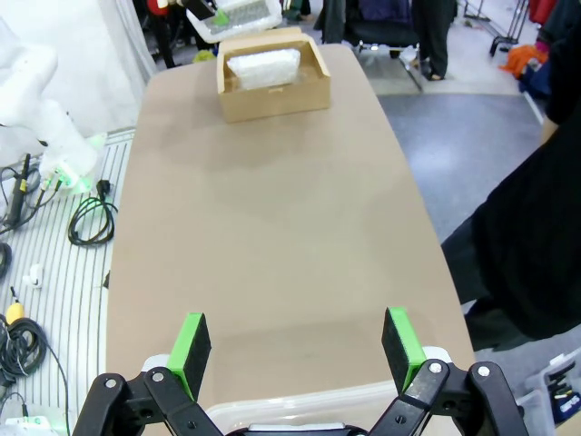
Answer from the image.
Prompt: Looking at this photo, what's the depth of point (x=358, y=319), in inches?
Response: Roughly 19.2 in.

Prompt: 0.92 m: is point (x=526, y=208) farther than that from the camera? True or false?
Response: False.

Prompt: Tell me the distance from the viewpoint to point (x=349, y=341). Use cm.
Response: Roughly 47.2 cm.

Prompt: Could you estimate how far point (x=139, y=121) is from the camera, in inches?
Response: Roughly 29.6 in.

